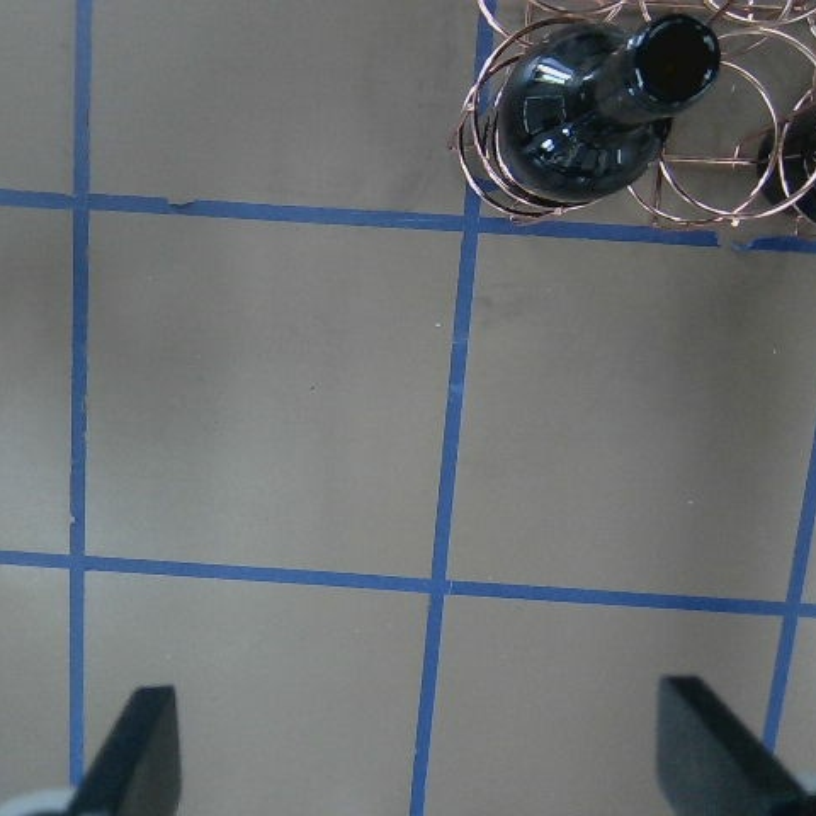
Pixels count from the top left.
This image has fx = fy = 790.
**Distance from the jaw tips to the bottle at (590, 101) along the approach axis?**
The bottle at (590, 101): 13.8 cm.

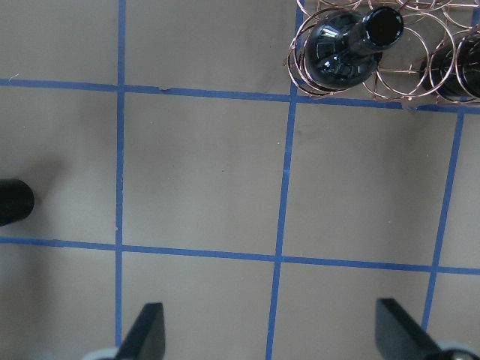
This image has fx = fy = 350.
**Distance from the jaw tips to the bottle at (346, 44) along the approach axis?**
The bottle at (346, 44): 13.7 cm.

